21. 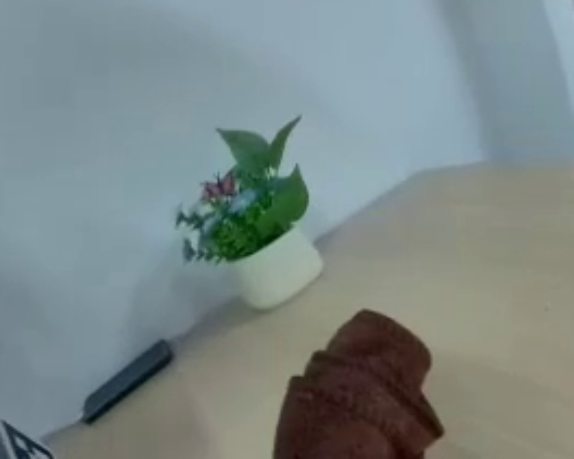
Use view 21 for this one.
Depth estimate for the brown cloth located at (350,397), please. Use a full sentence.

The brown cloth located at (350,397) lies at roughly 0.086 m from the camera.

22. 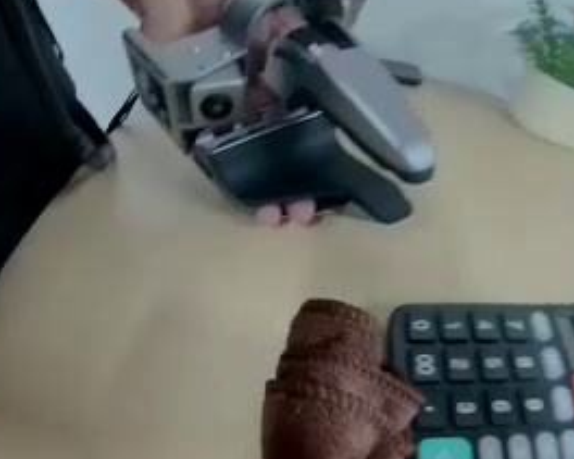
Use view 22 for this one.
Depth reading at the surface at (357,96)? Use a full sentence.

From the look of it, the surface at (357,96) is 0.152 m from the camera.

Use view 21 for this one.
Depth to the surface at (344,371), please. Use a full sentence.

The surface at (344,371) is at a depth of 0.091 m.

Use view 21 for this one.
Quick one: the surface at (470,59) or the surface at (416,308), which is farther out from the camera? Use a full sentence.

Comparing the surface at (416,308) with the surface at (470,59), the object at greater depth is the surface at (470,59).

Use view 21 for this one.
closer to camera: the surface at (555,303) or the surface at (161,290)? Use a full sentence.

Out of the surface at (555,303) and the surface at (161,290), closest to the camera is the surface at (555,303).

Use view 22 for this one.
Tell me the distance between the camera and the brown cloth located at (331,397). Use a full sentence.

The brown cloth located at (331,397) is at a depth of 0.088 m.

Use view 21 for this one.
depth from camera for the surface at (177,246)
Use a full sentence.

The surface at (177,246) is at a depth of 0.494 m.

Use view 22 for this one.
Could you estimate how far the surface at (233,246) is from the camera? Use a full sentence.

Along the camera's viewing axis, the surface at (233,246) is 0.204 m out.

